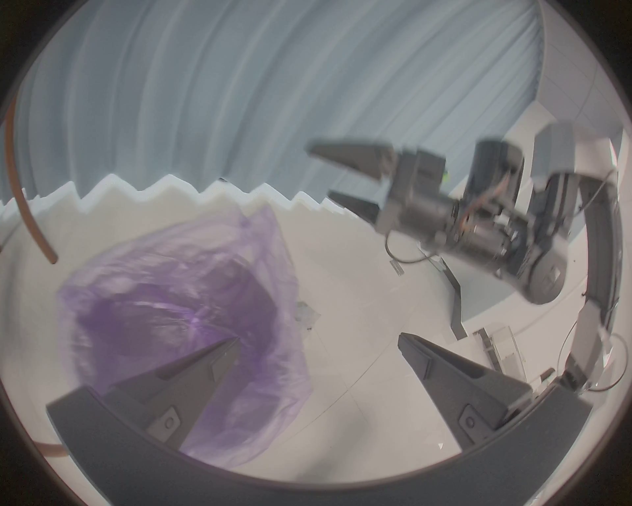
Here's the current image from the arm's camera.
**Check whether the distance from the camera to point (x=269, y=156) exceeds 30 inches.**
no

**please estimate depth for point (x=171, y=210)
I need it in inches.**
about 15.9 inches

**Determine whether point (x=189, y=162) is positioned farther from the camera than point (x=177, y=128).**
yes

**How far from the camera would you say point (x=224, y=150) is, in inches?**
about 17.9 inches

